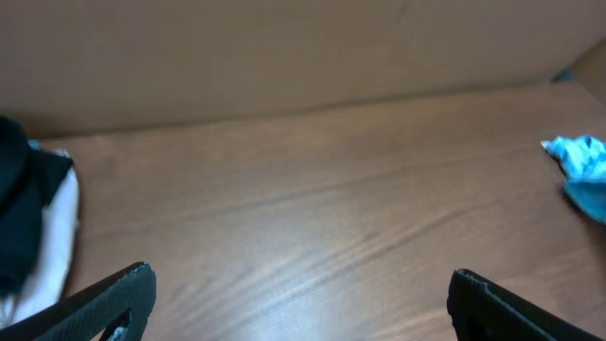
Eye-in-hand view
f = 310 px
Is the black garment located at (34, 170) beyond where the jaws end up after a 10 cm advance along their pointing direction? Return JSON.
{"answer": true}
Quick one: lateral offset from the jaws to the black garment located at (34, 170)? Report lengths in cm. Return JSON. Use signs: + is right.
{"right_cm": -28.6}
